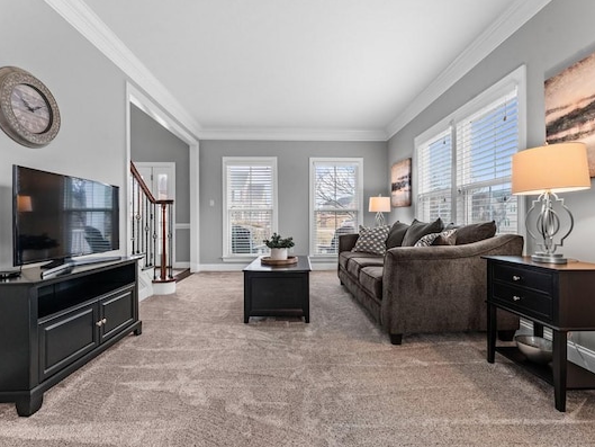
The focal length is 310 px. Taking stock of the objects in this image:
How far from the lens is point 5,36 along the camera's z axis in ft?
6.68

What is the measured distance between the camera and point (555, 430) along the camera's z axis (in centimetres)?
134

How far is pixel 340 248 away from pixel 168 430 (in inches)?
142

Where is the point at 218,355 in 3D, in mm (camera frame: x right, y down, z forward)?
(-560, 939, 2195)

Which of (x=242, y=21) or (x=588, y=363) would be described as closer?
(x=588, y=363)

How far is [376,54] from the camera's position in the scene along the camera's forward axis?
3.21 m

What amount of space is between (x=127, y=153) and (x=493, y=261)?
11.5 feet

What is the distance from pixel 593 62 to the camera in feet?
5.99

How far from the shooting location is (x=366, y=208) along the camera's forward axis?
6086mm

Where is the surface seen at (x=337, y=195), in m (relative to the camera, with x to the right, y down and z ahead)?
(0.81, -0.56, 6.14)

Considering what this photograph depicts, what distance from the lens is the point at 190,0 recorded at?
2.45m

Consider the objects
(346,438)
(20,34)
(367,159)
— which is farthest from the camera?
(367,159)

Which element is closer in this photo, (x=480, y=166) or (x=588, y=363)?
(x=588, y=363)

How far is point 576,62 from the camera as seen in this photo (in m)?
1.97

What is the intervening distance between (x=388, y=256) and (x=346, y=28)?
6.76 ft

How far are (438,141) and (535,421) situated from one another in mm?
3465

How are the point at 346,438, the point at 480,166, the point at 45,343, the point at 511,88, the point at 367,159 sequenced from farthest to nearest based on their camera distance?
the point at 367,159, the point at 480,166, the point at 511,88, the point at 45,343, the point at 346,438

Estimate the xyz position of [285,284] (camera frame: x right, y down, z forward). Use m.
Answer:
(-0.11, 0.57, 2.90)

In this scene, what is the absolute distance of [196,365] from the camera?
2.04 m

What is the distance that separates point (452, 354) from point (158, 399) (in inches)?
75.4

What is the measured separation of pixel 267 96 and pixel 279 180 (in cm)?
196

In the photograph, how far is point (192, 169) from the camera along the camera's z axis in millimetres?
5918

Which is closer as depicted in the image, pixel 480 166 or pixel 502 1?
pixel 502 1
